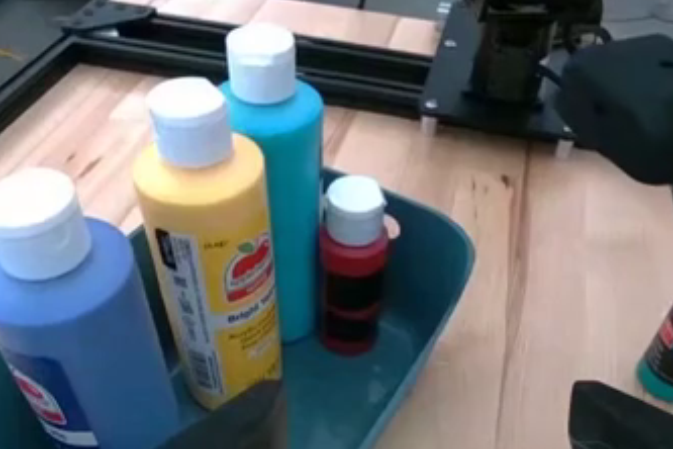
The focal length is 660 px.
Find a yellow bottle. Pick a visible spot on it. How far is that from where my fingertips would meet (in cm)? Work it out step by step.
Where the fingertips would meet: pixel (433, 415), depth ~ 11.0 cm
Yellow bottle: pixel (207, 235), depth ~ 24.2 cm
Ahead = object depth - fingertip depth = 24.2 - 11.0 = 13.2 cm
Right of the fingertips ~ -7.2 cm
Down from the fingertips ~ -4.3 cm
Total distance = sqrt(ahead**2 + right**2 + down**2) = sqrt(13.2**2 + (-7.2)**2 + (-4.3)**2) = 15.6 cm
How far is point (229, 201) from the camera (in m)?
0.236
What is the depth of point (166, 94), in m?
0.227
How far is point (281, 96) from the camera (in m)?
0.267
